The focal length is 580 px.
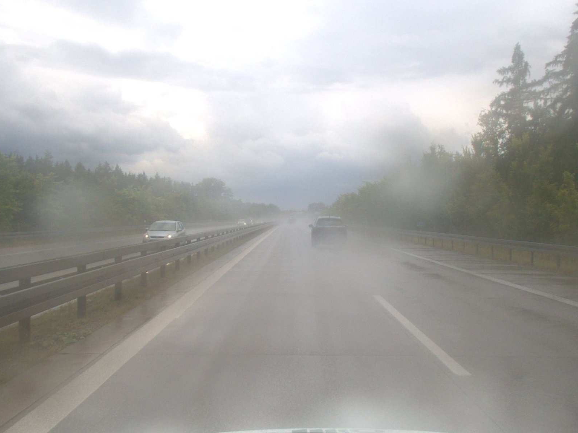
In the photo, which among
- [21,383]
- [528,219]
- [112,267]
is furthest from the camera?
[528,219]

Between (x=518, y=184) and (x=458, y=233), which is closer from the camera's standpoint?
(x=518, y=184)

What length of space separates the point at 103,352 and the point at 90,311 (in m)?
3.54

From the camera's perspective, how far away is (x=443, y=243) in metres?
40.9

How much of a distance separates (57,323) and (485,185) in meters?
29.8

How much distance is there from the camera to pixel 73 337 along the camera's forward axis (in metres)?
7.32

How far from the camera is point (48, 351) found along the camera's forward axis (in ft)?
21.6

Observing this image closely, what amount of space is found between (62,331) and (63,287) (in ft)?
1.94

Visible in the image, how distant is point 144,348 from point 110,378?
1.20 metres

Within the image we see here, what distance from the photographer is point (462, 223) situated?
128ft

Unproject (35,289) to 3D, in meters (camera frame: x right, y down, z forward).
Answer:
(-2.90, 0.80, 6.77)

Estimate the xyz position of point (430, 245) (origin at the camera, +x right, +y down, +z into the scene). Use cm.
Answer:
(1008, 196, 4139)

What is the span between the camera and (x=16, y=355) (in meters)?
6.75

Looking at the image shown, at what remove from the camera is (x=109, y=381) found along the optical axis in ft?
18.3

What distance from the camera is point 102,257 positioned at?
10.3m

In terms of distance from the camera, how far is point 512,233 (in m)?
31.5

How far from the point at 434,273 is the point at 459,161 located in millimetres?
8023

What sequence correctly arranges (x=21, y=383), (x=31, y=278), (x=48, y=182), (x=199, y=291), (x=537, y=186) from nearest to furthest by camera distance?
1. (x=21, y=383)
2. (x=31, y=278)
3. (x=199, y=291)
4. (x=537, y=186)
5. (x=48, y=182)

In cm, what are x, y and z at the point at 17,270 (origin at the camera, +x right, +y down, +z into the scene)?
(-312, 59, 681)

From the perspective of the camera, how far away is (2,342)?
7947 millimetres

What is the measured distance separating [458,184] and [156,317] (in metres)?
35.7

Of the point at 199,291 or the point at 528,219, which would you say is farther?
the point at 528,219

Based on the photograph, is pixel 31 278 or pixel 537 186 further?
pixel 537 186
